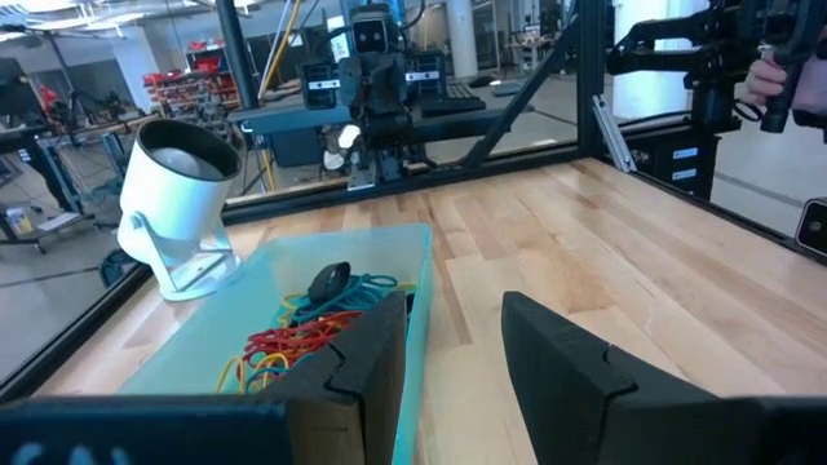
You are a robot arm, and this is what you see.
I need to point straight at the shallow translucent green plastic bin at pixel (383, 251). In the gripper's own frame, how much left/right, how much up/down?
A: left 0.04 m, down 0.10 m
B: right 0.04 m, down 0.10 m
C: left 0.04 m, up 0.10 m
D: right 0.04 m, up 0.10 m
A: left 0.04 m, down 0.10 m
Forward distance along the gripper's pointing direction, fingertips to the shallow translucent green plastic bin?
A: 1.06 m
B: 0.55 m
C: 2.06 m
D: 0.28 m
D: 0.28 m
